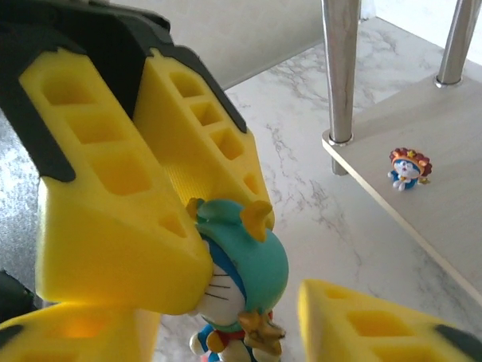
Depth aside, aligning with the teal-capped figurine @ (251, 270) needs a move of 0.005 m to the right and 0.020 m up.
